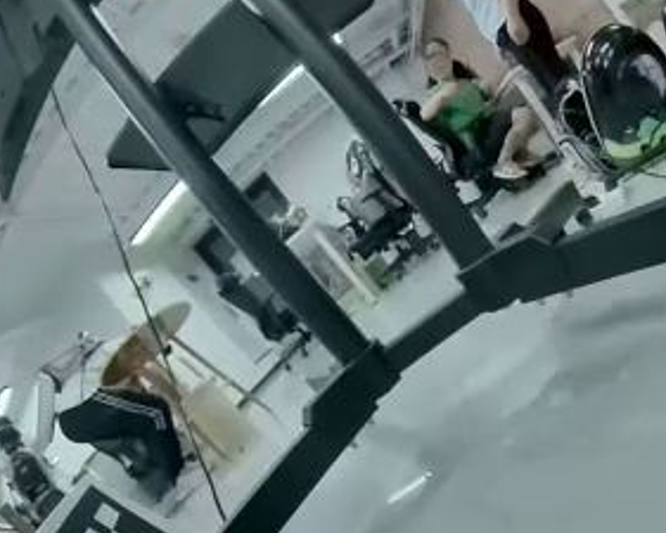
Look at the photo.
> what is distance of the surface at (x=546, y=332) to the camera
41.5 centimeters.
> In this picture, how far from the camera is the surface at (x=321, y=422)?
39.7 centimeters.
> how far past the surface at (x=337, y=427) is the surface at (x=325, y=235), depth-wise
254.4 centimeters.
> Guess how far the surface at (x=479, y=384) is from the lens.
42.3 centimeters.
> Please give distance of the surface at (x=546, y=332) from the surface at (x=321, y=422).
31.4 centimeters.
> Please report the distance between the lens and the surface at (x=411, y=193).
42.1 centimeters.
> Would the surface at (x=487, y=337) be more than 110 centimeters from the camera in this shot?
No.
